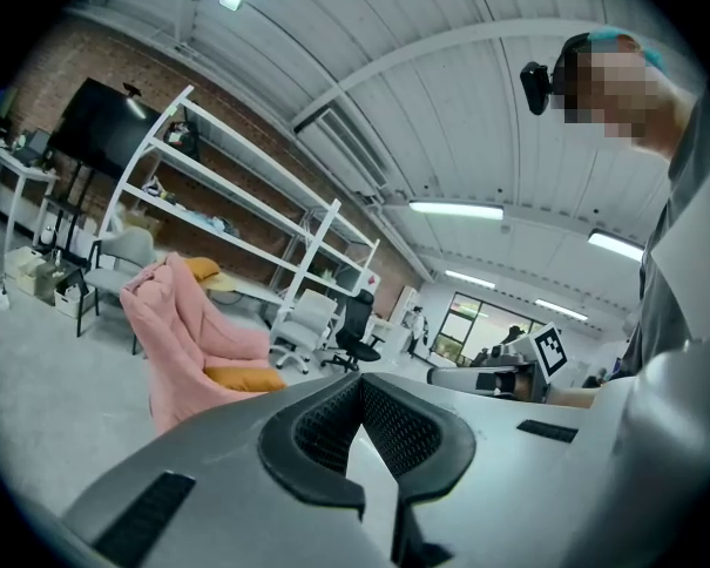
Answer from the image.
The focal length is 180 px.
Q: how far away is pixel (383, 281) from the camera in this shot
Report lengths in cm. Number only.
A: 448.0
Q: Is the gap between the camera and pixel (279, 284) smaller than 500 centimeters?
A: yes
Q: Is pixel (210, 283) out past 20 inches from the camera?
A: yes
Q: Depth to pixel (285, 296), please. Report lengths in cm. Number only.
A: 205.8
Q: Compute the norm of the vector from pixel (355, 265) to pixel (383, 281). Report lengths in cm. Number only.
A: 193.9
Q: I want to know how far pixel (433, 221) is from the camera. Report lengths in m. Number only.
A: 3.174
